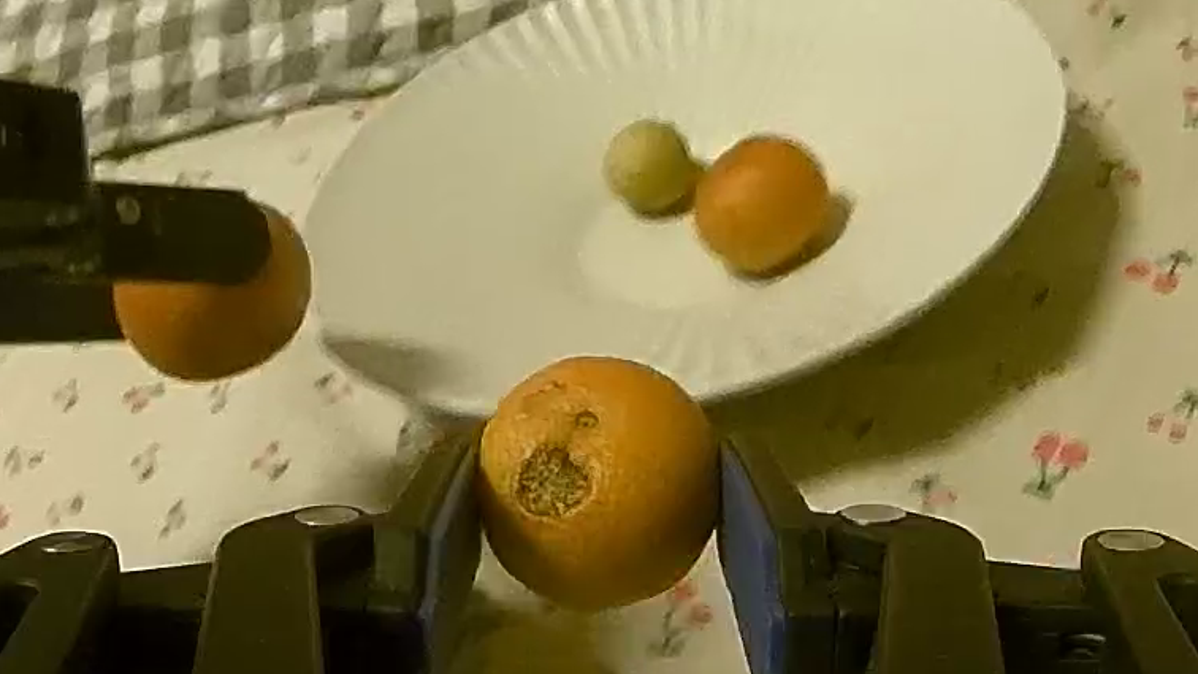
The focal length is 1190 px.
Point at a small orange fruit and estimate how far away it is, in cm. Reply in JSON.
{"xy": [595, 460], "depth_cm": 12.6}
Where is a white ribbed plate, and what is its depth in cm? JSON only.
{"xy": [471, 246], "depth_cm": 34.1}
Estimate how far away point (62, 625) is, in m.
0.073
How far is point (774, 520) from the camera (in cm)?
10.6
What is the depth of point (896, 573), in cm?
8.7
